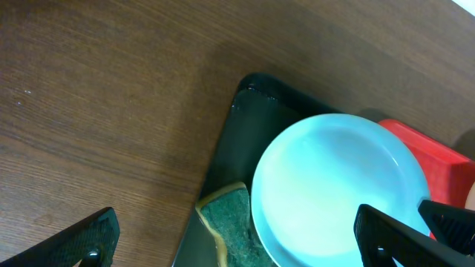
### The red tray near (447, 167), left of the hand or right of it?
(A) right (B) left
A

### Distance the end effector must still advance to draw even with the red tray?
(A) 113 millimeters (B) 241 millimeters
B

